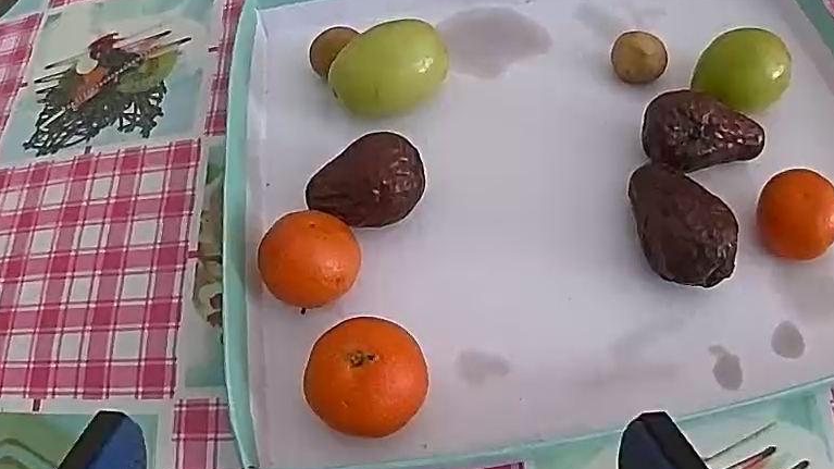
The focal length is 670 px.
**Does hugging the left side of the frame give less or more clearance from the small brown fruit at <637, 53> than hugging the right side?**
More.

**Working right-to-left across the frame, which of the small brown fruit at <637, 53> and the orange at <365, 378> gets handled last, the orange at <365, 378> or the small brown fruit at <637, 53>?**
The orange.

